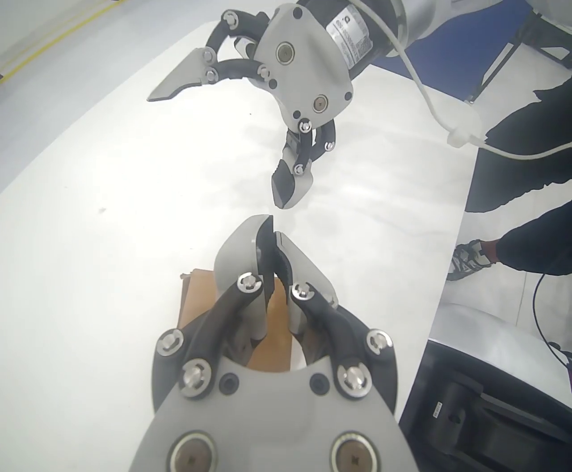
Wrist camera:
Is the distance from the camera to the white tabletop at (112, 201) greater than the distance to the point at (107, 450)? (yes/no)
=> yes
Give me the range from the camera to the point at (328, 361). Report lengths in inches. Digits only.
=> 2.5
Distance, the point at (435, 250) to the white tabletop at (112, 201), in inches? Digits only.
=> 16.5
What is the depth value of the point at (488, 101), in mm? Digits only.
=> 1361
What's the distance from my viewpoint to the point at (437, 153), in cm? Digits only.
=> 30.7
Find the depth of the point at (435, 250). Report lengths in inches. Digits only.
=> 10.0
